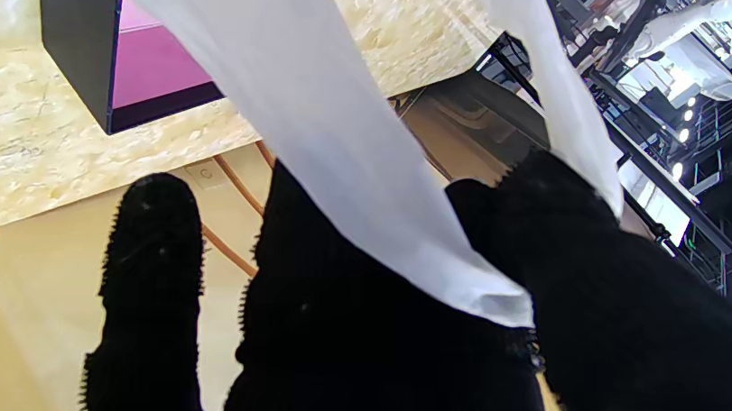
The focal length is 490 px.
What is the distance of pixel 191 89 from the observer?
33.3 centimetres

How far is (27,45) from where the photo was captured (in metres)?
0.306

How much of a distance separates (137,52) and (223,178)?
1.035 feet

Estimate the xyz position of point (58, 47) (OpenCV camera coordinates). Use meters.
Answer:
(-0.179, -0.093, 0.293)

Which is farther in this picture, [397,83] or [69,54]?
[397,83]

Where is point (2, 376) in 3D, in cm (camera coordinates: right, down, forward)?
(-27.1, 12.8, 38.1)

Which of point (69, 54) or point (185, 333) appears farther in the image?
point (69, 54)

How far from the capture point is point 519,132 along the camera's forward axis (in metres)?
0.982

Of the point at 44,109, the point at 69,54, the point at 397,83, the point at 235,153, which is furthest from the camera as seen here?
the point at 397,83

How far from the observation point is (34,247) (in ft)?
1.489

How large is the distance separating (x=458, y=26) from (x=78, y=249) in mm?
618

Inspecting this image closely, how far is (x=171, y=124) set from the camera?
0.486 metres

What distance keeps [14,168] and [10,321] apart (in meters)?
0.122

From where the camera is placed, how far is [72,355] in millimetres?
409

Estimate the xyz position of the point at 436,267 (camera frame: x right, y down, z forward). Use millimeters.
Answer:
(13, 11, 91)

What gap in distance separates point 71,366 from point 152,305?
37.0 cm

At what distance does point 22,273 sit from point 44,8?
0.253 meters

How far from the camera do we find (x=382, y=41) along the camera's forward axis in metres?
0.640

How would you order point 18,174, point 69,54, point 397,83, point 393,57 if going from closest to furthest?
point 69,54
point 18,174
point 393,57
point 397,83

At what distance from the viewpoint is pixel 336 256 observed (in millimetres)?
99

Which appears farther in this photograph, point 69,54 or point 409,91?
point 409,91

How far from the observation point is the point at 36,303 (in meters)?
0.425

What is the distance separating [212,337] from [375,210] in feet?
1.470
